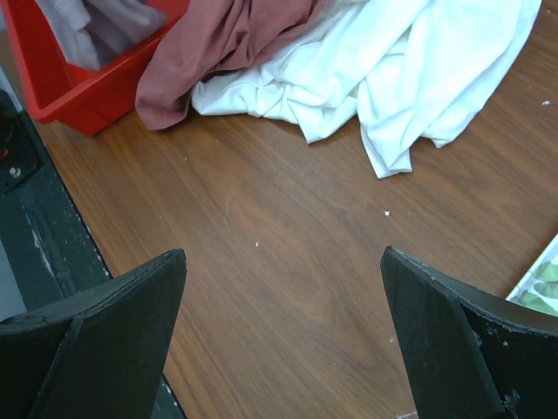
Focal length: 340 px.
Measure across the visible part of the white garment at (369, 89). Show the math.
True size ~ 33.2 cm
Edges: (193, 89), (494, 89)
Size in pixels = 494 - 193 = 301 px
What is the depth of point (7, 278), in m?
0.438
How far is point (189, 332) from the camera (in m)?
0.363
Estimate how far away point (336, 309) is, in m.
0.332
